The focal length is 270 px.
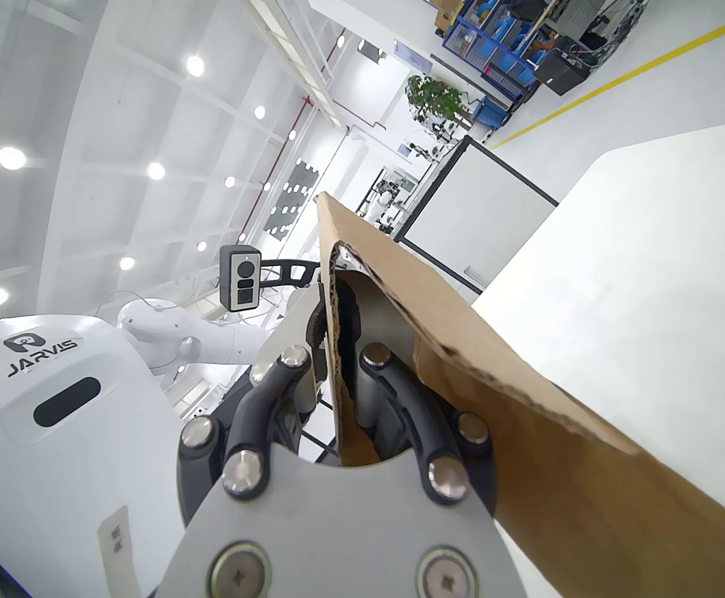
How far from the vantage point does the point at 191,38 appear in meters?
3.416

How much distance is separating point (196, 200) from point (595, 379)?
6.069 metres

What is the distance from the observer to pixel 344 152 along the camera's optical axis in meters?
6.431

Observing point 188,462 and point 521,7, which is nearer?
point 188,462

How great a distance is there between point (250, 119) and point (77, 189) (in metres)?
3.073

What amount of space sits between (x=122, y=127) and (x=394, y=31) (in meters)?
4.063

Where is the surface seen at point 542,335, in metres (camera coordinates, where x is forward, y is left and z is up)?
(0.400, -0.294, -0.067)

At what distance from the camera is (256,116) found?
207.32 inches

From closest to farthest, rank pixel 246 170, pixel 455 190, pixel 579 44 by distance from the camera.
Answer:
pixel 455 190, pixel 579 44, pixel 246 170

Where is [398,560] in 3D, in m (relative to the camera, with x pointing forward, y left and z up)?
(0.046, -0.009, -0.047)

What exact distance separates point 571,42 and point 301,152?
5.521 metres

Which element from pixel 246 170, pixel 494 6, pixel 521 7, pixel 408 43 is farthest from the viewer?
pixel 246 170

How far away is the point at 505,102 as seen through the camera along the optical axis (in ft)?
13.256

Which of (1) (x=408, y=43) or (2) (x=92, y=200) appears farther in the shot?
(1) (x=408, y=43)

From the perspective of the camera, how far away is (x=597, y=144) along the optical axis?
1696 mm

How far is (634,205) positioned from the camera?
0.369 meters

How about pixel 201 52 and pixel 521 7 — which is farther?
pixel 201 52

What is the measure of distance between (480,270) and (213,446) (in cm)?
99.9

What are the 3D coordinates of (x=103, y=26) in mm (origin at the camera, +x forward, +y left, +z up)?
(2549, 2563, 2806)

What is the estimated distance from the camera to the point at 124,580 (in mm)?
227

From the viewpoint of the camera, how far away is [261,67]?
462.3 cm

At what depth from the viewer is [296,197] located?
6777mm
